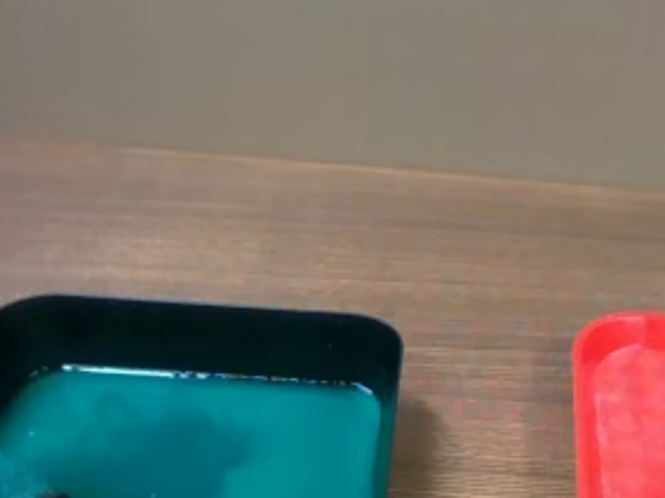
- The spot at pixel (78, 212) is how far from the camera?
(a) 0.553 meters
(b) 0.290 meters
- a
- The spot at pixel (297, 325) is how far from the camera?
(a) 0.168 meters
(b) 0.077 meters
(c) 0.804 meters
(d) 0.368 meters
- d
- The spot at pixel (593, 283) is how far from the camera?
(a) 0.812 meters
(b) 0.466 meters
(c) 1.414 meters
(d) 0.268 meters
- b
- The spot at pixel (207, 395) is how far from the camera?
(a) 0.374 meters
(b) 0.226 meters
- a
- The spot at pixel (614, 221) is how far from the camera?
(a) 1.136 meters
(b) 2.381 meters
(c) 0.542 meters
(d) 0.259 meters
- c
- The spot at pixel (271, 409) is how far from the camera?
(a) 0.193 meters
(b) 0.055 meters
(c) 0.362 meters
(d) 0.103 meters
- c
